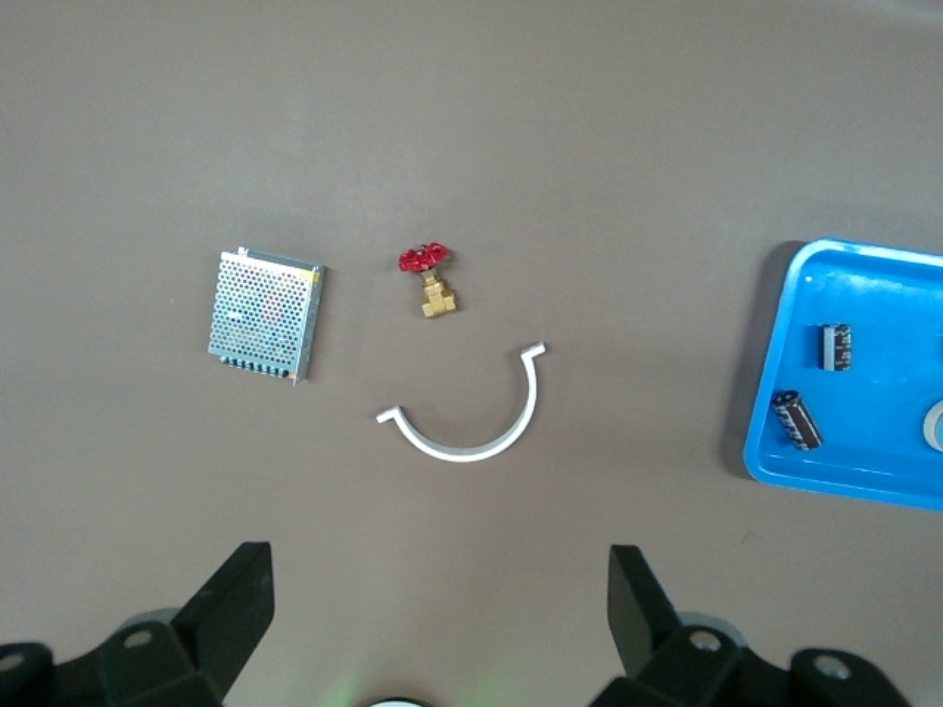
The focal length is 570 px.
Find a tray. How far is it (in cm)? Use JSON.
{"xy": [870, 408], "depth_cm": 62.5}
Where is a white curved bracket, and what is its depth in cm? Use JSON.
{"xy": [444, 452], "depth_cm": 63.3}
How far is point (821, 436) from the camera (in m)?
0.605
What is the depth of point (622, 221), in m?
0.604
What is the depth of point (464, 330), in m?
0.630
